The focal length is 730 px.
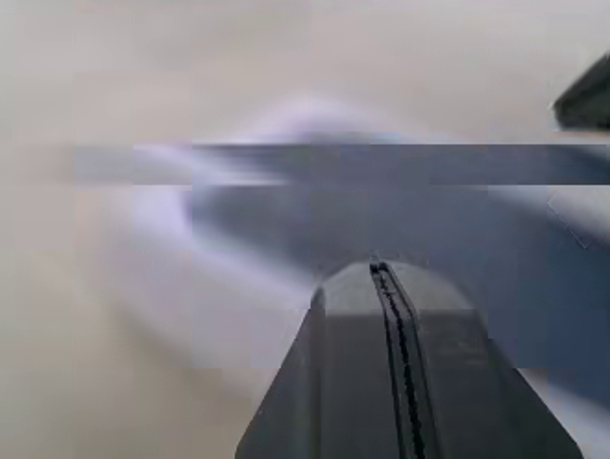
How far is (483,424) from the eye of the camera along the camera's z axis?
65 mm

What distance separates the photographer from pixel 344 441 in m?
0.062

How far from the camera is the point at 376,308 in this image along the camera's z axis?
0.078 meters

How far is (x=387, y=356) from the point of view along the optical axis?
7.1cm

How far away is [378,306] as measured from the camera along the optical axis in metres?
0.079

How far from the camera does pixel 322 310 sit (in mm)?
79
